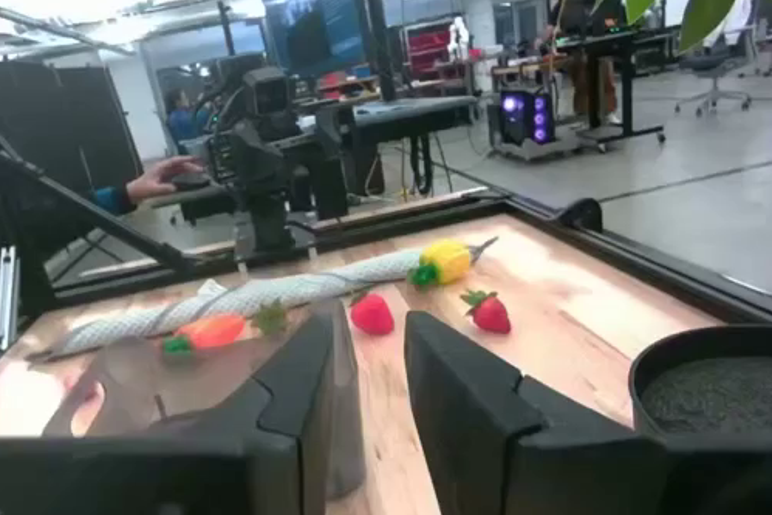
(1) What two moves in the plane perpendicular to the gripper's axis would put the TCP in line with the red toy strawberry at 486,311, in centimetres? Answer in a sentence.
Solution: The in-plane displacement from the gripper axis to the red toy strawberry at 486,311 amounts to 14.0 centimetres right and 16.4 centimetres down.
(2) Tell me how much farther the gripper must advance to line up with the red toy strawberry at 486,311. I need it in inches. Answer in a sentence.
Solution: In the pointing direction, the distance still to close between the jaws and the red toy strawberry at 486,311 is 12.4 inches.
